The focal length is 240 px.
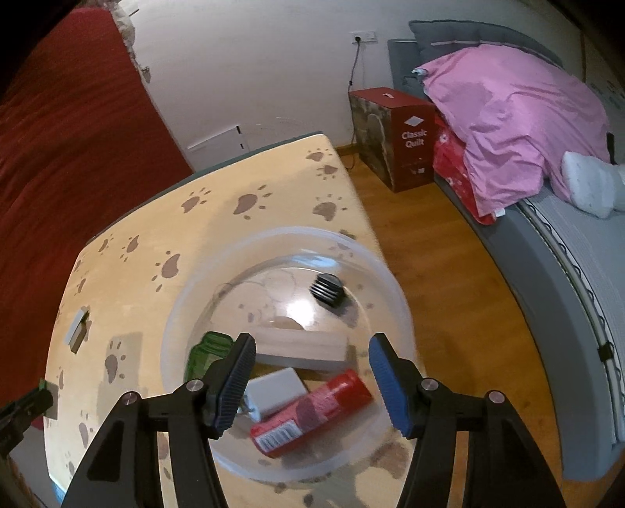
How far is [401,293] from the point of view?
0.581ft

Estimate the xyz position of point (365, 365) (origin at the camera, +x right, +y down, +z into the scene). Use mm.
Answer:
(43, 74, 186)

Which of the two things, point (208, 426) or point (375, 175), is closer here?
point (208, 426)

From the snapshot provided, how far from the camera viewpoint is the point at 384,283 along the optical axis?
187 mm

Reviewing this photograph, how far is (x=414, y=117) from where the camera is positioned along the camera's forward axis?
93.0 cm

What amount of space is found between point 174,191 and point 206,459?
0.524 meters

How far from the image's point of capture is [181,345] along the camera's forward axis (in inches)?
8.65

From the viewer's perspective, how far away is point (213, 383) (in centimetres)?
7.7

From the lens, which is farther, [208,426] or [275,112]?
[275,112]

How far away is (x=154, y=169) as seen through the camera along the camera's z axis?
1028mm

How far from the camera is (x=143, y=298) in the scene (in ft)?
0.939

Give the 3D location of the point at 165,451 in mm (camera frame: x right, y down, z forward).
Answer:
(-157, 186, 167)

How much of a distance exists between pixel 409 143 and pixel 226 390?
132.8 cm

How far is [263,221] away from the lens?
30.4 centimetres

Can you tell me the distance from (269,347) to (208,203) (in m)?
0.287

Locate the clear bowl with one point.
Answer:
[390, 288]

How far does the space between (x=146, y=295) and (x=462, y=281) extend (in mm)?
1080
